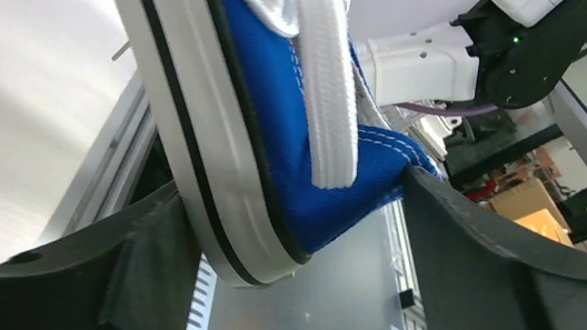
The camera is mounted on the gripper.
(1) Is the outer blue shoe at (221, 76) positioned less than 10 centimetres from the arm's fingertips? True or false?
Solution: True.
